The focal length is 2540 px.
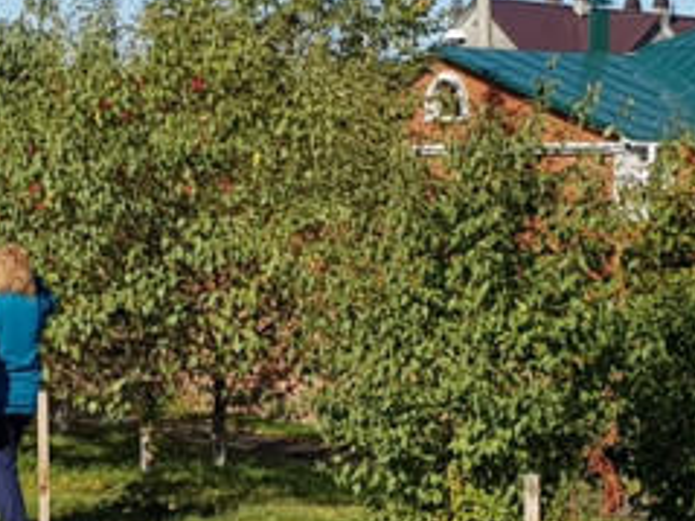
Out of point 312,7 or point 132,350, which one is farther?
point 312,7

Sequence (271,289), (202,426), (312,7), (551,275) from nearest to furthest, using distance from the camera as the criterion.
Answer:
(551,275), (271,289), (202,426), (312,7)

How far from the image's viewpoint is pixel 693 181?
14621 millimetres

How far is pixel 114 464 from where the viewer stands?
1887 cm

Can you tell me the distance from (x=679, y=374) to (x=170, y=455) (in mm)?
6206

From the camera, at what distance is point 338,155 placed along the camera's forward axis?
16527 mm

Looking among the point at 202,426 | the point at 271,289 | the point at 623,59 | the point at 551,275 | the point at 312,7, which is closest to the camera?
the point at 551,275

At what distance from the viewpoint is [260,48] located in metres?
17.7

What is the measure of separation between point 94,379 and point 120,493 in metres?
0.77

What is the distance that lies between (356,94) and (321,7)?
56.5ft

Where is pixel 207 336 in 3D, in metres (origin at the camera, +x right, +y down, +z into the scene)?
(-0.91, 0.49, 16.52)

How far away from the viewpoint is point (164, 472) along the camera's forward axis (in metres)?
18.0

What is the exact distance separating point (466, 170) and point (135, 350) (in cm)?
448

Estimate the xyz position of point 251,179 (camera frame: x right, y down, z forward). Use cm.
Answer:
(-63, -53, 1658)

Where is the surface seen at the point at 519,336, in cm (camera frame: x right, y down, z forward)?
(82, 36, 1230)

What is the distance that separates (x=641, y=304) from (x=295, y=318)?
3582 mm

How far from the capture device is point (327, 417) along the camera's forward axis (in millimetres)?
13017

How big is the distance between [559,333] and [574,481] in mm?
1434

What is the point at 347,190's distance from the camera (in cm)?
1606

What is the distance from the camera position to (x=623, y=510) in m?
15.6

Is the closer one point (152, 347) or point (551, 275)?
point (551, 275)

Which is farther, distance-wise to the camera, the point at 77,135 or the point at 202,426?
the point at 202,426

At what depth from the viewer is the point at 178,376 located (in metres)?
17.0
